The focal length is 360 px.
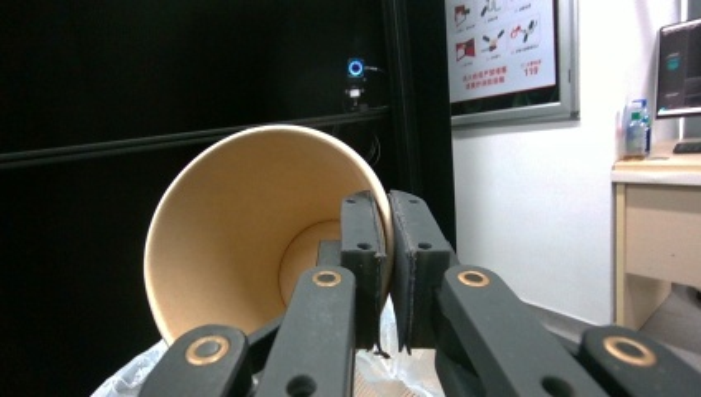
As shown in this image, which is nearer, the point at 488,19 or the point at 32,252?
the point at 32,252

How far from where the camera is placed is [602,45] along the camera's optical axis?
121.1 cm

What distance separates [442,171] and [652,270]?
2.702 feet

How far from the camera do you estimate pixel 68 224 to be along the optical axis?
1002 millimetres

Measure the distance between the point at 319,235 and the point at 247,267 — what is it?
0.043m

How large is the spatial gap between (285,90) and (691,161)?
1401mm

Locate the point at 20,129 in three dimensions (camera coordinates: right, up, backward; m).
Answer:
(-0.856, 0.178, -0.929)

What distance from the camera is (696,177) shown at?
109.0cm

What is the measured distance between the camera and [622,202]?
1.279m

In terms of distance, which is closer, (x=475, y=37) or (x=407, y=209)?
(x=407, y=209)

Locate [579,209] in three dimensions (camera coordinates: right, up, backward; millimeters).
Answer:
(892, -43, -1386)

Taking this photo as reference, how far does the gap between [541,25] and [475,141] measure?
528 millimetres

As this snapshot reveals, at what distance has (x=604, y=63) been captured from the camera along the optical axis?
3.994 feet

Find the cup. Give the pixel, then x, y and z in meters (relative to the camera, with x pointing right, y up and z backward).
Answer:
(240, 248), at (-0.054, -0.025, -0.179)

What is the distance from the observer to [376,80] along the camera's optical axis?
5.133ft

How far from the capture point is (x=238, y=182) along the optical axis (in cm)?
16.5

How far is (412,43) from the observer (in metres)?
1.505

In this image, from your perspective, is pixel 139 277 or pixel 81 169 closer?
pixel 81 169
